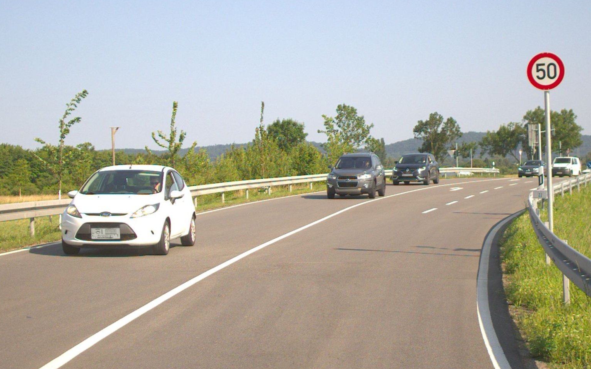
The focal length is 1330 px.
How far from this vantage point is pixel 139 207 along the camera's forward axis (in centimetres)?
2153

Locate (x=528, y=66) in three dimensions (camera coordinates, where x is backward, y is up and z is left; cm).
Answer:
(-2030, 180, -358)

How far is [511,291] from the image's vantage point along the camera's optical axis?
15.6m

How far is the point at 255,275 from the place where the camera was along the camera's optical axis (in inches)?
689

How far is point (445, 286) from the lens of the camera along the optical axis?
53.3 feet

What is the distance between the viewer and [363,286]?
16.1 m

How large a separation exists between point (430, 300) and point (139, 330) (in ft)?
13.4

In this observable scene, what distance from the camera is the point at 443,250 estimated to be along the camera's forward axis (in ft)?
72.7

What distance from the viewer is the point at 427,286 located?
637 inches

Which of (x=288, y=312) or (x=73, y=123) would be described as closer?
(x=288, y=312)

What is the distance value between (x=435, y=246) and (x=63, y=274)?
8.01 m

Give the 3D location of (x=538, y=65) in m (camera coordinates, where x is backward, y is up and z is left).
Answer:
(-19.94, 1.77, -3.66)

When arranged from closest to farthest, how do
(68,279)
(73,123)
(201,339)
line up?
(201,339) < (68,279) < (73,123)

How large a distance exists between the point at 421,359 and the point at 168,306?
164 inches

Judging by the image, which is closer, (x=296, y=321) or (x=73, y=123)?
(x=296, y=321)

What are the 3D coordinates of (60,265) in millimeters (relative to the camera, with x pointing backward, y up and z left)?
(-18831, -1137, 3341)

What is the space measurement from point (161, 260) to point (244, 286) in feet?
13.5

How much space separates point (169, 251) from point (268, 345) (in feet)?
36.0

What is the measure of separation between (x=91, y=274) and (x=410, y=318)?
19.4 ft

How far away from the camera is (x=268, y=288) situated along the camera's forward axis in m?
15.5

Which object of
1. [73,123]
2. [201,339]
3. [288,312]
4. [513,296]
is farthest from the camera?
[73,123]

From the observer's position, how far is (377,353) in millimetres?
10541

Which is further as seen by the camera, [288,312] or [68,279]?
[68,279]
